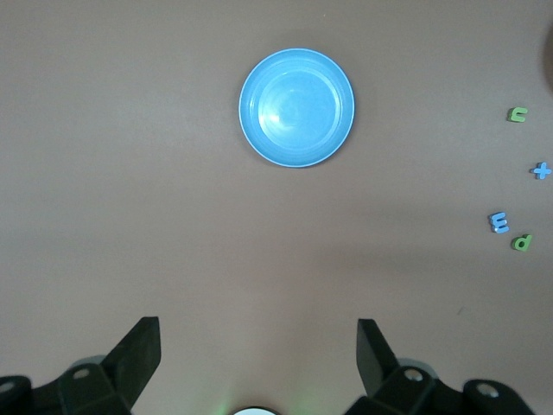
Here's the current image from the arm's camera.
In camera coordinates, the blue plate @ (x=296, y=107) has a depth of 593 millimeters.
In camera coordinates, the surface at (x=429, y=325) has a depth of 652 millimeters.
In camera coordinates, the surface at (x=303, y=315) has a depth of 663 millimeters.
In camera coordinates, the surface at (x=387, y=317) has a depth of 654 millimeters.
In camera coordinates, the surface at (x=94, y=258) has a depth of 667 millimeters.
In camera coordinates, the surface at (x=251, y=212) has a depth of 636 millimeters.
